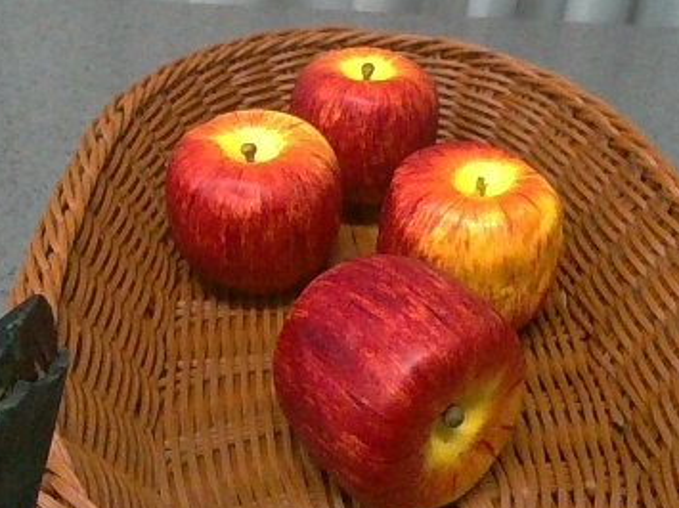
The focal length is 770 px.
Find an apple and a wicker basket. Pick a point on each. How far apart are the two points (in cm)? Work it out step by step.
Apple: at (471, 211), depth ≈ 26.0 cm
Wicker basket: at (182, 487), depth ≈ 23.4 cm
Offset in the image plane ≈ 12.6 cm
Depth offset = 26.0 - 23.4 = 2.6 cm
Distance = sqrt(offset in the image plane^2 + depth offset^2) = sqrt(12.6^2 + 2.6^2) = 12.9 cm
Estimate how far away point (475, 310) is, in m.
0.21
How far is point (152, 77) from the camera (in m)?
0.37
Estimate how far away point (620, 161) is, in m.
0.32
